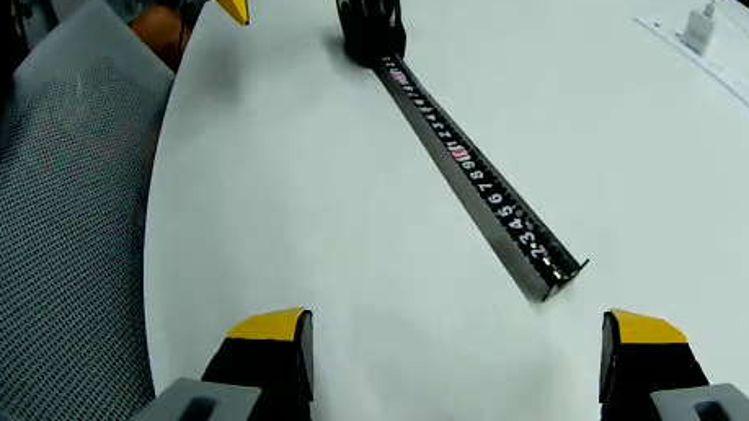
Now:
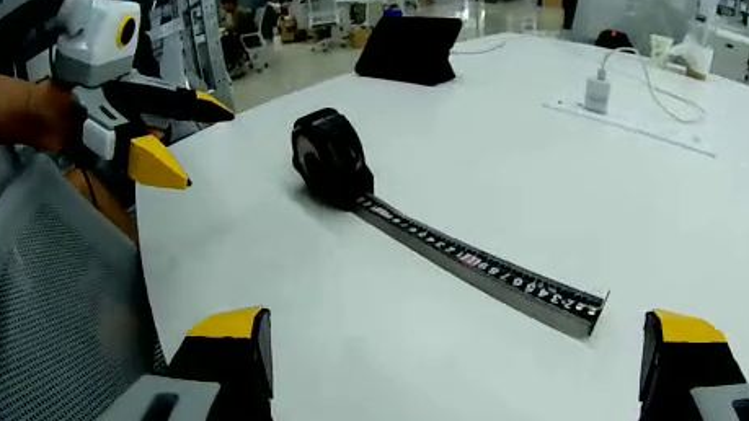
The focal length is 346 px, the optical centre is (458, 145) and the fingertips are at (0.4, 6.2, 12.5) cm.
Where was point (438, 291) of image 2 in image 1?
[414, 177]
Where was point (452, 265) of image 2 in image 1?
[440, 152]
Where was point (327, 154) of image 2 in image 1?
[357, 3]
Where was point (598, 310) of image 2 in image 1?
[566, 277]
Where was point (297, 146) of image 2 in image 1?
out of view
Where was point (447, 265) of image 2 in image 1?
[435, 151]
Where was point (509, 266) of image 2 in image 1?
[496, 177]
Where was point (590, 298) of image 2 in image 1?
[565, 256]
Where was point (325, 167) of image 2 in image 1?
[353, 16]
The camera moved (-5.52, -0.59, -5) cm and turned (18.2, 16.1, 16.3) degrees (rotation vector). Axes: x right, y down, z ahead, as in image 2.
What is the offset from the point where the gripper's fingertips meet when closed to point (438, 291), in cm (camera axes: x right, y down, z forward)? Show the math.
In image 1: (414, 177)
Lens distortion: small
Corrected for the turn = (414, 177) rotated by (-18.2, -16.1, -16.3) degrees = (330, 331)
Shift in x = 330 − 438 = -108 px
Pixels from centre = 330 − 458 = -128 px
Depth = (focal length × move right − pixels from centre × move ahead) ÷ shift = (346 × (-5.52) − (-128) × (-5)) ÷ (-108) = (-1909.92 − 640) ÷ (-108) = -2549.92 ÷ (-108) = 23.6 cm
Right of the camera ≈ -1.5 cm
Down from the camera ≈ 10.6 cm
From the fingertips = (right, down, depth) − fingertips = (-1.5, 10.6, 23.6) − (0.4, 6.2, 12.5) = (-1.9, 4.4, 11.1) cm
Would closing now pinch that exact spot? no
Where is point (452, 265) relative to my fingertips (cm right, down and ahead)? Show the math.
In image 1: (440, 152)
Lens distortion: small
Corrected for the turn = (440, 152) rotated by (-18.2, -16.1, -16.3) degrees = (355, 290)
Shift in x = 355 − 452 = -97 px
Pixels from centre = 355 − 458 = -103 px
Depth = (focal length × move right − pixels from centre × move ahead) ÷ shift = (346 × (-5.52) − (-103) × (-5)) ÷ (-97) = (-1909.92 − 515) ÷ (-97) = -2424.92 ÷ (-97) = 25.0 cm
Right of the camera ≈ -0.4 cm
Down from the camera ≈ 9.0 cm
From the fingertips = (right, down, depth) − fingertips = (-0.4, 9.0, 25.0) − (0.4, 6.2, 12.5) = (-0.8, 2.8, 12.5) cm
Would closing now pinch that exact spot? no
